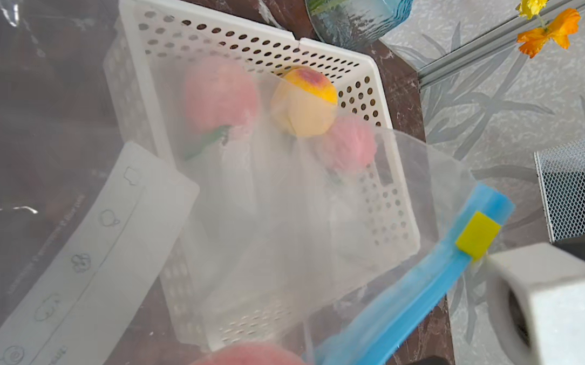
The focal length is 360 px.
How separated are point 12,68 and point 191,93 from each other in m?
0.130

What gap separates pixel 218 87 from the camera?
1.232ft

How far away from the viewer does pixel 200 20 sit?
325mm

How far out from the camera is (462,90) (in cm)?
83.2

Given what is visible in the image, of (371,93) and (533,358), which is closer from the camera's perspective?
(533,358)

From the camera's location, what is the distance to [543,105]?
708 mm

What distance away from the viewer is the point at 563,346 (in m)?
0.082

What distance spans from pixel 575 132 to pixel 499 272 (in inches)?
29.01

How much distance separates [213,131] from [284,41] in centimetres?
11.5

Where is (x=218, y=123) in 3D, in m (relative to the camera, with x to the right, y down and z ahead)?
(-0.071, -0.051, 0.371)

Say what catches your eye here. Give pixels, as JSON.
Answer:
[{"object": "yellow slider", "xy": [476, 234]}]

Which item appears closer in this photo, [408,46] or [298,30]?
[298,30]

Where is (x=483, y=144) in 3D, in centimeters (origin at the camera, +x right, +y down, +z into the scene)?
(41.8, -7.4, 77.6)

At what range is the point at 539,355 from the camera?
85 millimetres

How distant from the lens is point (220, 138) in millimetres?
372

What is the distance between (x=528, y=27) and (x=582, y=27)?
91mm

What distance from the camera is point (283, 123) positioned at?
42.4 cm

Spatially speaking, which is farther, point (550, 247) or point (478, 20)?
point (478, 20)
